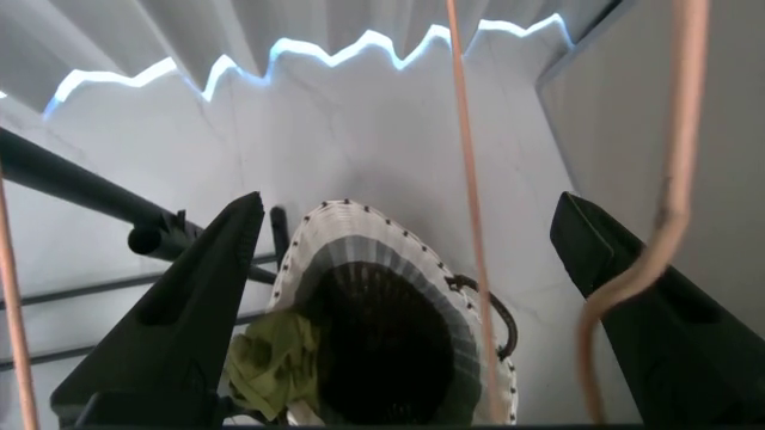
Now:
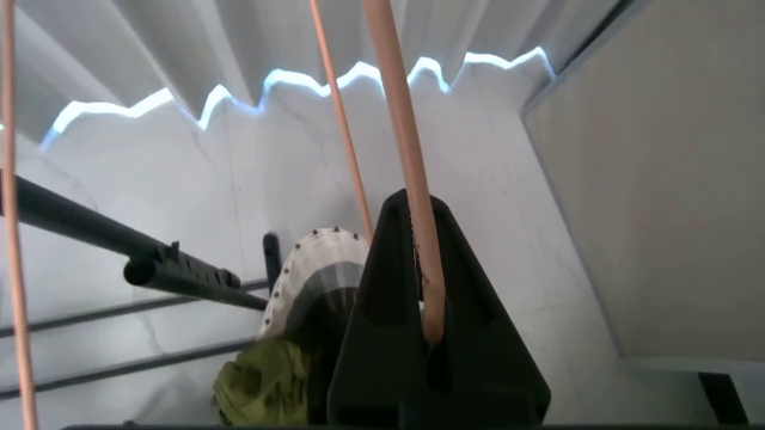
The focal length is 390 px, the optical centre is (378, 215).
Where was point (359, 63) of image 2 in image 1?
[368, 31]
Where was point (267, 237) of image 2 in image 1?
[274, 210]
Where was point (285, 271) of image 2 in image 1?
[293, 244]
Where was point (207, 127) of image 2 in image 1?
[212, 98]
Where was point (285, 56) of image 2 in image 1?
[292, 24]
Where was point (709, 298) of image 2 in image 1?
[727, 276]
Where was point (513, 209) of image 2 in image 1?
[525, 185]
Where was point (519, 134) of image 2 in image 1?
[533, 107]
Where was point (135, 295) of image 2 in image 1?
[143, 267]
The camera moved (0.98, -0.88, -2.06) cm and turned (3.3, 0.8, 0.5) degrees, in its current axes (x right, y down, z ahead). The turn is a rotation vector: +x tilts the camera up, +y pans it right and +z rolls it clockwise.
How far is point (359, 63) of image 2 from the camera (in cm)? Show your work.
Same point in image 1: (368, 31)
Lens distortion: small
Corrected for the turn = (368, 31) rotated by (-3.3, -0.8, -0.5) degrees = (361, 58)
Shift in y = 58 - 63 = -5 px, too small to triangulate
Estimated depth ≈ 118.5 cm
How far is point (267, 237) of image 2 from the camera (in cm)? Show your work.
Same point in image 1: (274, 210)
Lens distortion: small
Corrected for the turn = (274, 210) rotated by (-3.3, -0.8, -0.5) degrees = (268, 233)
Shift in y = 233 - 237 = -4 px, too small to triangulate
Estimated depth ≈ 104.9 cm
